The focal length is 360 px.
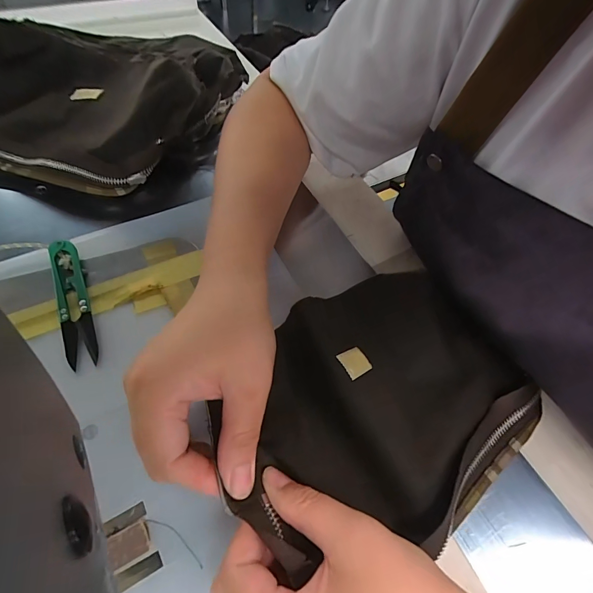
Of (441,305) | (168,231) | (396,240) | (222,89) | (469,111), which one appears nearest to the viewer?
(469,111)

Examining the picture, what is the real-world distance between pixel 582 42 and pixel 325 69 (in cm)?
15.2

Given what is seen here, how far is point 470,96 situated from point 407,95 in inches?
2.08

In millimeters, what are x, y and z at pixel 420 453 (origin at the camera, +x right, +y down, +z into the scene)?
(72, 92, 209)

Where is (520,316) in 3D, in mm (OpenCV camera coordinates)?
(137, 13, 219)

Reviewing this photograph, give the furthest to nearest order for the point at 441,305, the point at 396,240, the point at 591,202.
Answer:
the point at 396,240, the point at 441,305, the point at 591,202

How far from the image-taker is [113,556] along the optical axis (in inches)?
7.28

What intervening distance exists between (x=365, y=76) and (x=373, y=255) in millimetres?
141

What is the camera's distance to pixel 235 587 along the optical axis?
0.477ft

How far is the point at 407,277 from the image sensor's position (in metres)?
0.298

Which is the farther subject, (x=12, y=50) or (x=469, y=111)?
(x=12, y=50)

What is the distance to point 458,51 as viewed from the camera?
216 mm

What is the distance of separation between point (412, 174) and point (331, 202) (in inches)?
4.65

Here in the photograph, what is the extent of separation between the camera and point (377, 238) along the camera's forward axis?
1.120ft

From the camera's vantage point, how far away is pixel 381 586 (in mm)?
140

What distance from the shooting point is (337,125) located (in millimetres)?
290

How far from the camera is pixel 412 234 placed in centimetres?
29.6

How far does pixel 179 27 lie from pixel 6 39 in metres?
0.324

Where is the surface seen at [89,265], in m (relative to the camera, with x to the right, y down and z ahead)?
(-0.163, -0.024, 0.282)

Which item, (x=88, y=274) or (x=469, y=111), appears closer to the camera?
(x=469, y=111)

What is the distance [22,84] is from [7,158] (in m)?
0.106

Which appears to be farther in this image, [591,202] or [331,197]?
[331,197]

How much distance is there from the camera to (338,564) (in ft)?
0.481
